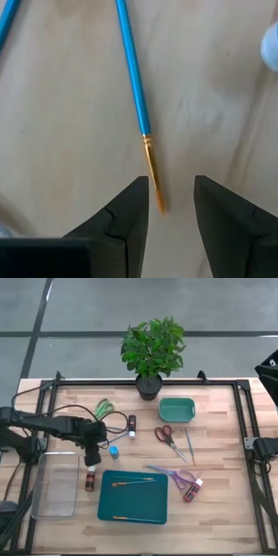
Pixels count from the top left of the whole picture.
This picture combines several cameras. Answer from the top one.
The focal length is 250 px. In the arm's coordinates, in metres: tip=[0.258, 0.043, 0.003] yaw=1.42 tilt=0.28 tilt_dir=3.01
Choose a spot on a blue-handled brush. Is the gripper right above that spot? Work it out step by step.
Blue-handled brush: at (131, 73)
Going straight down, the gripper lands at: (170, 177)
Gap right in the image: about -0.019 m
Gap up in the image: about 0.051 m
Image right, in the arm's axes = (cos(yaw), sin(yaw)) = (cos(1.42), sin(1.42)) = (0.150, 0.989)
Image up, in the arm's axes = (-sin(yaw), cos(yaw)) = (-0.989, 0.150)
Move = gap right * image right + gap up * image up = -0.019 * (0.150, 0.989) + 0.051 * (-0.989, 0.150) = (-0.053, -0.011) m
New position = tip + move = (0.258, 0.043) + (-0.053, -0.011) = (0.205, 0.032) m
Distance to move = sqrt((-0.053)^2 + (-0.011)^2) = 0.054 m
Lined up (within 0.02 m)? 0.054 >= 0.02, so no
